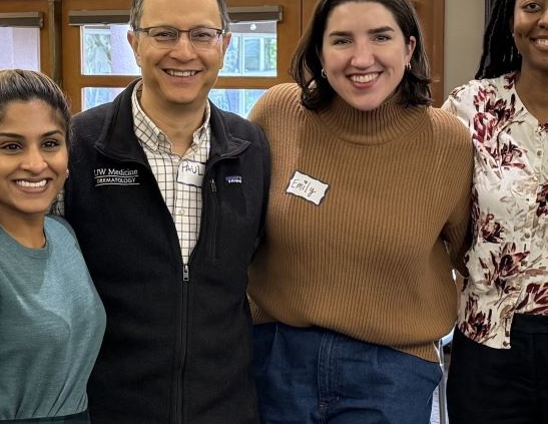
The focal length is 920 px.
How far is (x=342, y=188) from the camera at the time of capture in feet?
6.41

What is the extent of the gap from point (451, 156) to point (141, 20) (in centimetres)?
71

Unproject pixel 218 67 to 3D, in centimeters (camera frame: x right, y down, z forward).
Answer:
(-11, -29, 185)

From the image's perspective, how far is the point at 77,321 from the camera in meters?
1.57

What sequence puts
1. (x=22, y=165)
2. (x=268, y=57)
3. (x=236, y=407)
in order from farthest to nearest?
(x=268, y=57) → (x=236, y=407) → (x=22, y=165)

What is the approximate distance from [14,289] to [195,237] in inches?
16.3

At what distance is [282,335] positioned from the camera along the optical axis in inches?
79.0

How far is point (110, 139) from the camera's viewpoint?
1797 millimetres

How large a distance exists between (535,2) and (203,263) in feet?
2.95

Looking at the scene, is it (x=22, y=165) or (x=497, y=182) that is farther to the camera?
(x=497, y=182)

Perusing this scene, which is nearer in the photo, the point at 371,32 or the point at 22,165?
the point at 22,165

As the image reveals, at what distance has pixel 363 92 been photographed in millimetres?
1930

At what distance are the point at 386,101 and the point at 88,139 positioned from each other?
0.64 meters

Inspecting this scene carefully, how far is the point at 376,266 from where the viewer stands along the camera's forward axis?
194 centimetres

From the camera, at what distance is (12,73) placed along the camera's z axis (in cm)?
161

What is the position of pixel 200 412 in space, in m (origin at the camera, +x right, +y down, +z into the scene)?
(-0.14, 0.39, 1.78)

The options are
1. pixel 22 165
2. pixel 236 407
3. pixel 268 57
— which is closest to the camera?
pixel 22 165

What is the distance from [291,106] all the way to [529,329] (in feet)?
2.32

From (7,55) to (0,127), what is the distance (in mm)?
6148

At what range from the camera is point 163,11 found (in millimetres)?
1802

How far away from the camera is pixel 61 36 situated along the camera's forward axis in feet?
23.3

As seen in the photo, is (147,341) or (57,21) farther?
(57,21)

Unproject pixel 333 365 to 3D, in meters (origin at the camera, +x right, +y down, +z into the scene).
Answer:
(0.13, 0.33, 1.95)
